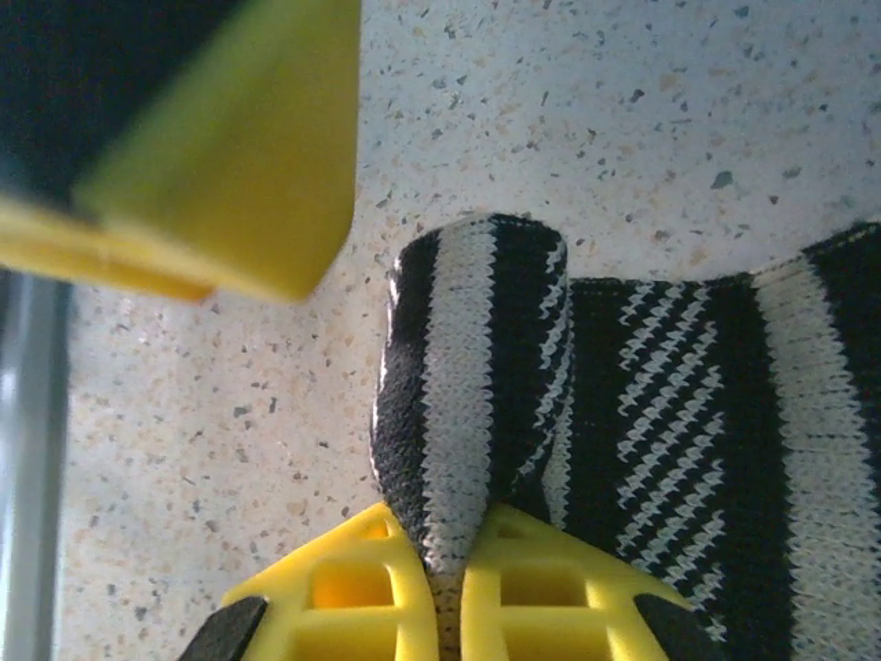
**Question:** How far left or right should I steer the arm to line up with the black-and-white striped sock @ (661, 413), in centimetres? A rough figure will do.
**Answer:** 4 cm right.

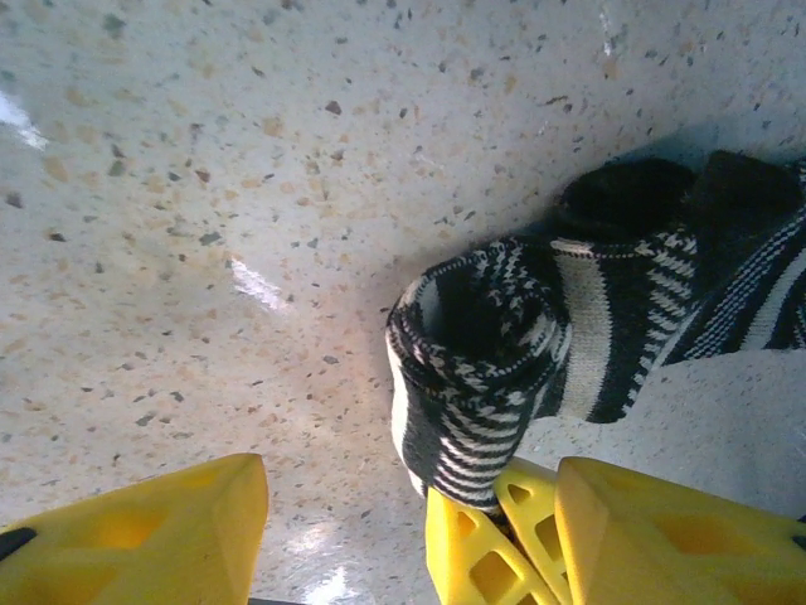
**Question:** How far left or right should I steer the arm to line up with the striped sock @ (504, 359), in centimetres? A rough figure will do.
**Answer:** 2 cm right.

